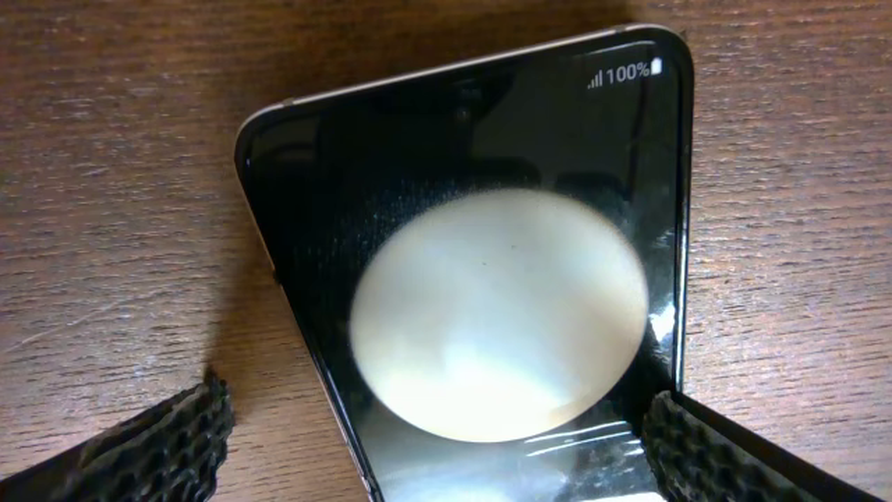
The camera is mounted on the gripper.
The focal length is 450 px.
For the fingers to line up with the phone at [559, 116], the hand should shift two centimetres right.
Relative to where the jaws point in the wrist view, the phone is six centimetres up.
